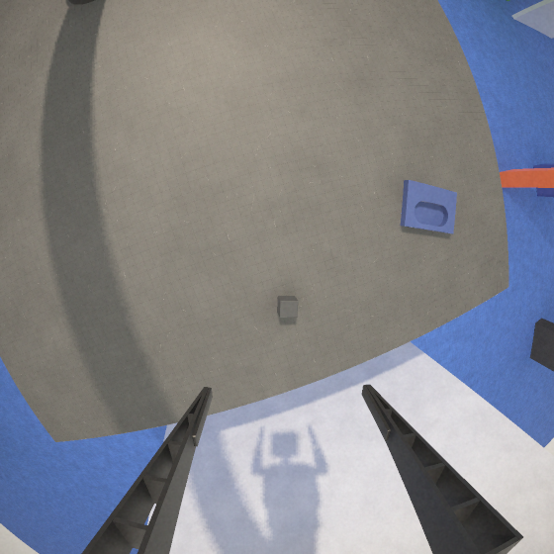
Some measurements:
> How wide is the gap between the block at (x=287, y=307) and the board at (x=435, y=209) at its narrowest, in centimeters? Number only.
16
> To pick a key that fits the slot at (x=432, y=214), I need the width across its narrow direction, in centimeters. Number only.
3
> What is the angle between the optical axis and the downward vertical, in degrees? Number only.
16
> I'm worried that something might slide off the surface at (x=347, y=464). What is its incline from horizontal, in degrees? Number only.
90
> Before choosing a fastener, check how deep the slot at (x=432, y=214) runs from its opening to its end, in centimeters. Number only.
1
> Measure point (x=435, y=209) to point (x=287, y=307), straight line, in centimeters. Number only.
24
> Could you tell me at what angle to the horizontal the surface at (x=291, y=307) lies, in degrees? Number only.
0
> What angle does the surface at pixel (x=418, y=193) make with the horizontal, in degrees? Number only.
0
